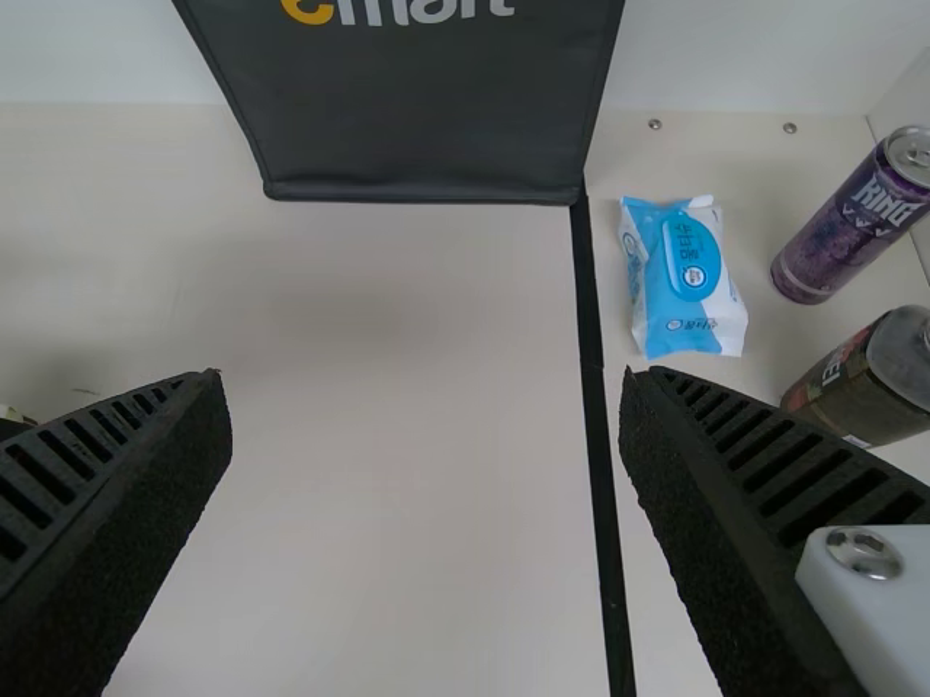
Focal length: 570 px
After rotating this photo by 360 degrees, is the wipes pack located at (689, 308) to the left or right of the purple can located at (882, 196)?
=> left
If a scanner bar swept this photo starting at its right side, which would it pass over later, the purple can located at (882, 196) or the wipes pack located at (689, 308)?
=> the wipes pack
